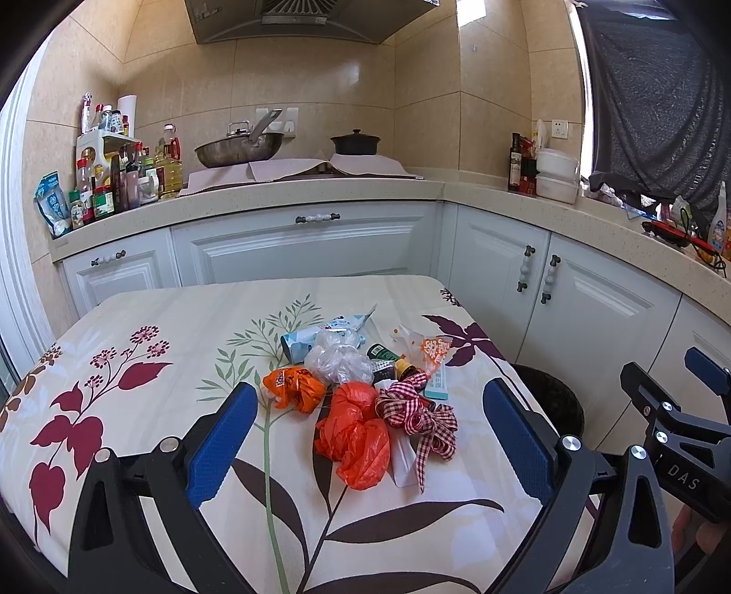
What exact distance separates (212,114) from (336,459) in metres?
1.295

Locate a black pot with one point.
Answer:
(355,143)

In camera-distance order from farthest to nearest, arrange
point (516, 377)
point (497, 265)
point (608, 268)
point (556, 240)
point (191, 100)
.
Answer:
point (191, 100) → point (497, 265) → point (556, 240) → point (608, 268) → point (516, 377)

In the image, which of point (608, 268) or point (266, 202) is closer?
point (608, 268)

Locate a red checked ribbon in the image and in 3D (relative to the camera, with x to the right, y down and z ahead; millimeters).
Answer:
(421, 411), at (37, 76, 190)

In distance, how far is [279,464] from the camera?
188 millimetres

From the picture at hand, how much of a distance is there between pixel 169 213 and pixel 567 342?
0.985 metres

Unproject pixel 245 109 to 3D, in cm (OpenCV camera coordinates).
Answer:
(-52.8, -83.5, 88.4)

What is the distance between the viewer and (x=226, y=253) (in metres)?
0.642

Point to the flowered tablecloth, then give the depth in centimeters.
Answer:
(152, 411), 21.0 centimeters

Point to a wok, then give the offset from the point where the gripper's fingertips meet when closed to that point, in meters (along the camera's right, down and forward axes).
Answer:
(238,149), offset (-0.396, -0.510, 0.550)

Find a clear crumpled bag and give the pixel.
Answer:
(338,359)

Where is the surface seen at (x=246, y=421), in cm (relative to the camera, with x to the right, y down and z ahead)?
(-5.1, 4.8, 10.1)

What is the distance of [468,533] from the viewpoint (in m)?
0.136

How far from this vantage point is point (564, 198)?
79.2 cm

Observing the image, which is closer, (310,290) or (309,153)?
(310,290)

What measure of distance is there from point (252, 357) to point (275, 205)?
459mm

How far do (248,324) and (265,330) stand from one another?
0.119 feet

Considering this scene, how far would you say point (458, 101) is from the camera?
2.531ft

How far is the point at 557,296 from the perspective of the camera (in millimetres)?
539

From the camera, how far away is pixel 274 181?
0.638 metres

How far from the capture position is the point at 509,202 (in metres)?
0.588
